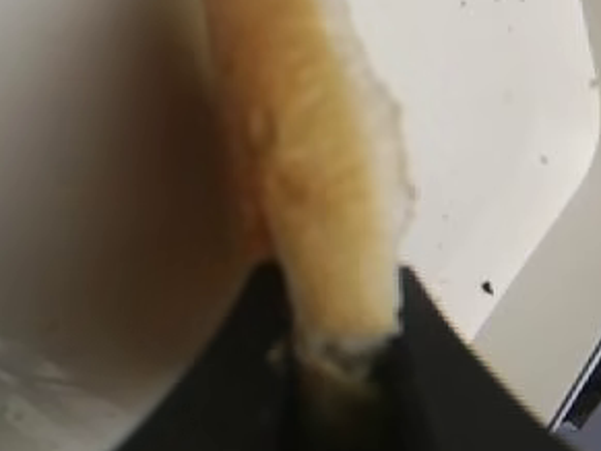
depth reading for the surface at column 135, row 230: 161 mm
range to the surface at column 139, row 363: 170 mm
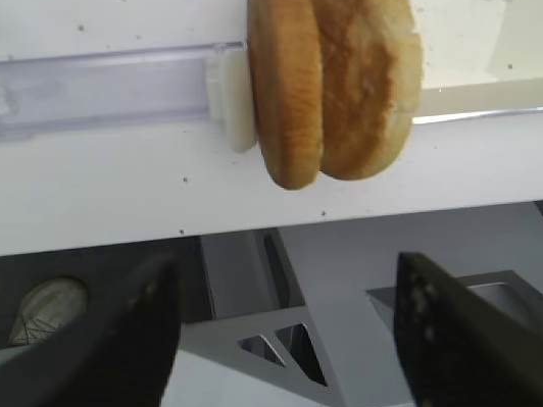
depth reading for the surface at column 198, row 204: 264 mm
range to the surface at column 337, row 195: 269 mm
